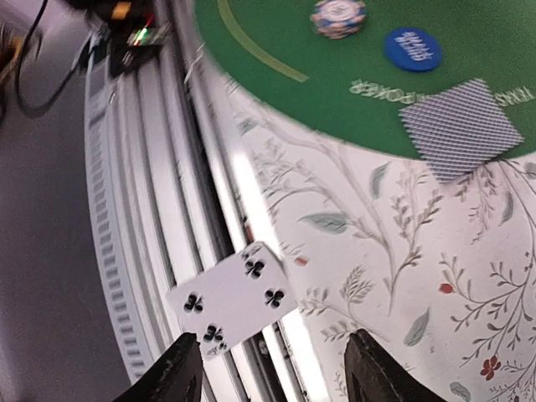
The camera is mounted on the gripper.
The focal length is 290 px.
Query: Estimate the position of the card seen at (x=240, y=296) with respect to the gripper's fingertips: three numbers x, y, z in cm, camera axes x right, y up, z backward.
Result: [-2.2, -1.8, -10.3]
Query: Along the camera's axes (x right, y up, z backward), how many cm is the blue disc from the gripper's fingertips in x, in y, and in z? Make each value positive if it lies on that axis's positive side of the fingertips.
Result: [11.5, 17.2, -9.5]
